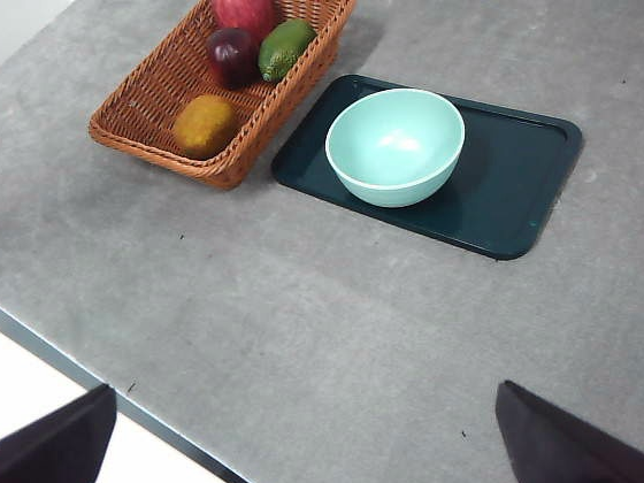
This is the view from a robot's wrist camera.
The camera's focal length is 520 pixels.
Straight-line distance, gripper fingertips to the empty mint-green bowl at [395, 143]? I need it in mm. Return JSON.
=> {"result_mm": 422}
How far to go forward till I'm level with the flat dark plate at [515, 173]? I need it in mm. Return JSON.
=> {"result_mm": 369}
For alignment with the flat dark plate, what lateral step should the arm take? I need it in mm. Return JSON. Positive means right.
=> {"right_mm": 190}
